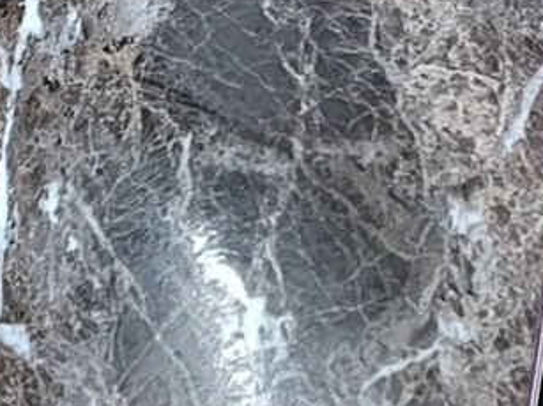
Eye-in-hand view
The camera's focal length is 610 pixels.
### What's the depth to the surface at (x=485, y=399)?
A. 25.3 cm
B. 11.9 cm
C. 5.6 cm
B. 11.9 cm

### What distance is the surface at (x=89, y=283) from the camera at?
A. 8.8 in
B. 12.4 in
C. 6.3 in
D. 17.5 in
C. 6.3 in

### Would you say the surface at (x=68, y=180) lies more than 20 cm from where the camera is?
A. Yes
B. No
B. No

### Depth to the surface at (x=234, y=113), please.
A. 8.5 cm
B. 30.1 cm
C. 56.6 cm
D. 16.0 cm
D. 16.0 cm

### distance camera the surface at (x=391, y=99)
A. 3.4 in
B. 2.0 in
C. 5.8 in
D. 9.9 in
C. 5.8 in

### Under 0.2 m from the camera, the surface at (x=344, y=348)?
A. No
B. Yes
B. Yes

